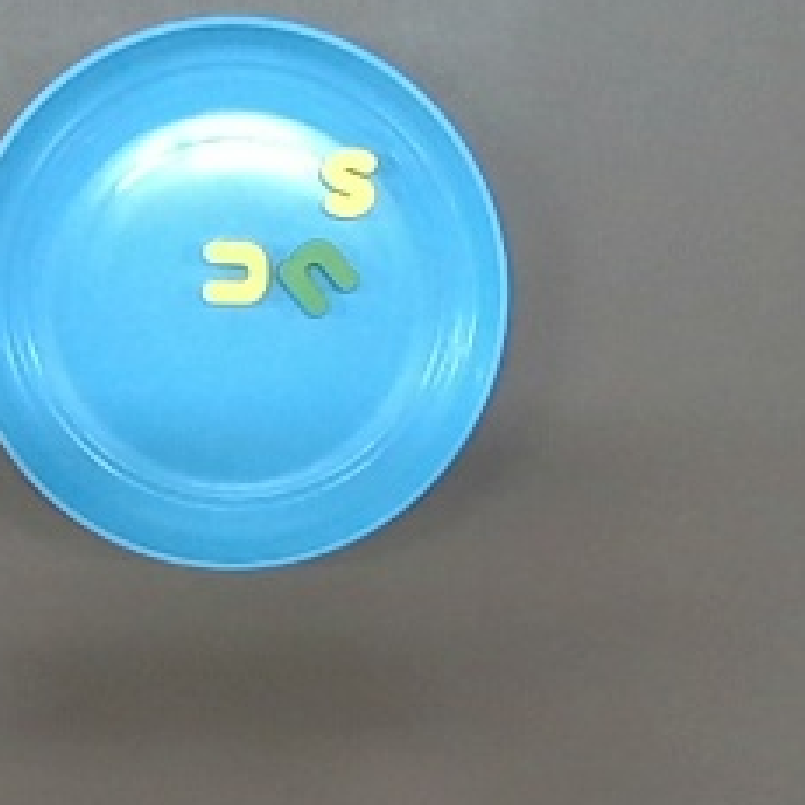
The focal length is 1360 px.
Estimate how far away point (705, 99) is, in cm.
49.2
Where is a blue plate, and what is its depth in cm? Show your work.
Position in the image: (152, 414)
Edge pixels: (232, 19), (232, 568)
Span in the image = 568 - 19 = 549 px
Actual span ≈ 19.7 cm
Depth = focal length × actual span / span in the image = 1360 × 19.7 / 549 = 48.8 cm
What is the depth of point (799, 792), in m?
0.553
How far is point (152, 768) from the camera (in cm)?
55.1
